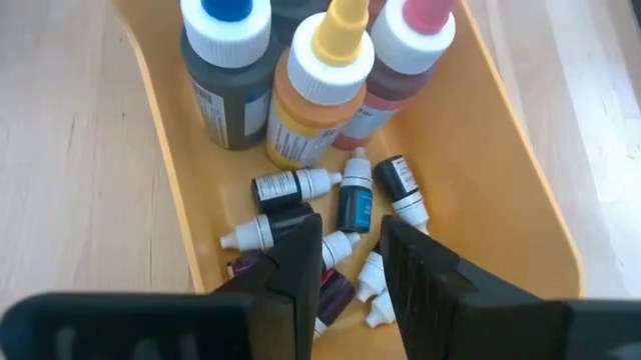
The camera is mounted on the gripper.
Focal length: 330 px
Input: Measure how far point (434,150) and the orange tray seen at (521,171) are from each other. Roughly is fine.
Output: 5 cm
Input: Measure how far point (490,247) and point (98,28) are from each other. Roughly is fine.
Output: 24 cm
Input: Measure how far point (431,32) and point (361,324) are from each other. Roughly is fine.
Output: 14 cm
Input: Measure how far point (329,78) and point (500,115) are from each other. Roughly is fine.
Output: 8 cm
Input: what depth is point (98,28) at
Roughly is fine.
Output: 18 cm
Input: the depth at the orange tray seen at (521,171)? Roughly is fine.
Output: 14 cm
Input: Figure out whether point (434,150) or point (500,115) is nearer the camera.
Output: Point (500,115)
